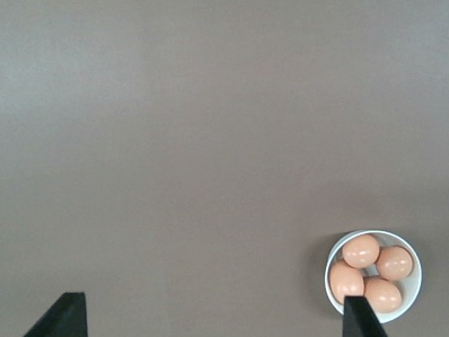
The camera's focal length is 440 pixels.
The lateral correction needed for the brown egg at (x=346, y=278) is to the right.
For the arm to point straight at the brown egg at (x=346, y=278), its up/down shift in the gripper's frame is 0.143 m down.
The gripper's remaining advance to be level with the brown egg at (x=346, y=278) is 0.348 m.
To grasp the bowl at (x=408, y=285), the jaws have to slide right.
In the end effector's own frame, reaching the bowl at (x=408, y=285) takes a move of 0.212 m right, 0.154 m down and 0.352 m forward.
